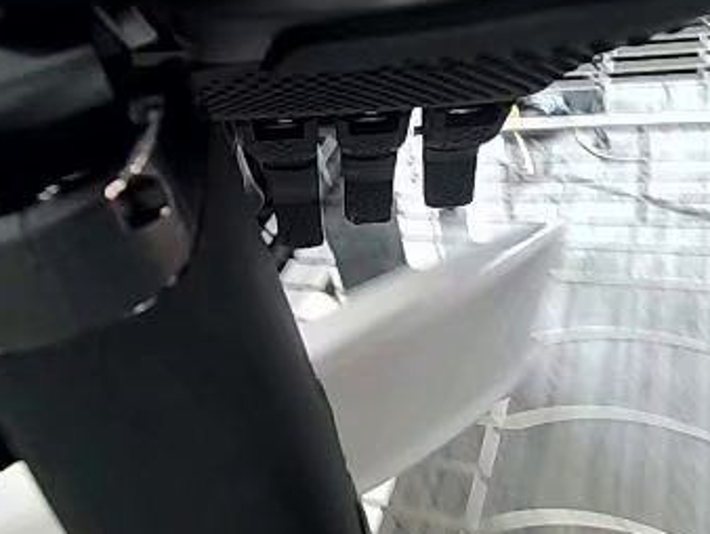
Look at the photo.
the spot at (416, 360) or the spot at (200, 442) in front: the spot at (200, 442)
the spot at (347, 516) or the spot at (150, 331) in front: the spot at (150, 331)
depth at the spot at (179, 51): 6.0 cm
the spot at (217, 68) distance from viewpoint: 6.5 cm
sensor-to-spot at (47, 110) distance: 5.6 cm
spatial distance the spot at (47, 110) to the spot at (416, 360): 8.7 cm
